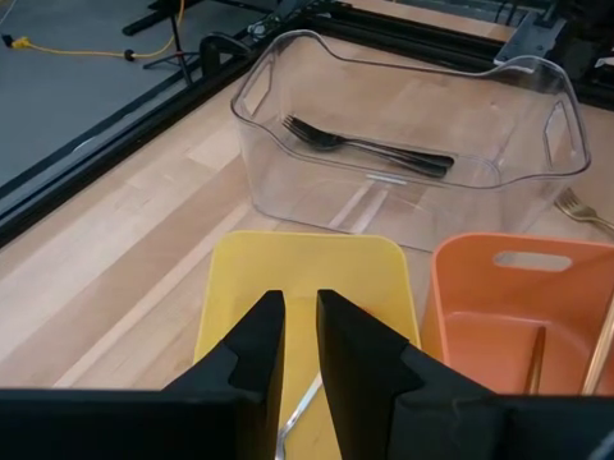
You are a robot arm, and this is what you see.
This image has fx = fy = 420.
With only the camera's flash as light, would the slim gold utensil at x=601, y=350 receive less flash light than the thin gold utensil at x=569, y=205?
no
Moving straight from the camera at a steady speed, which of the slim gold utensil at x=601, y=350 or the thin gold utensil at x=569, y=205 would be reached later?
the thin gold utensil
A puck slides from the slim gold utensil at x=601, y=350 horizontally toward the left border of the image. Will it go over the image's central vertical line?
yes
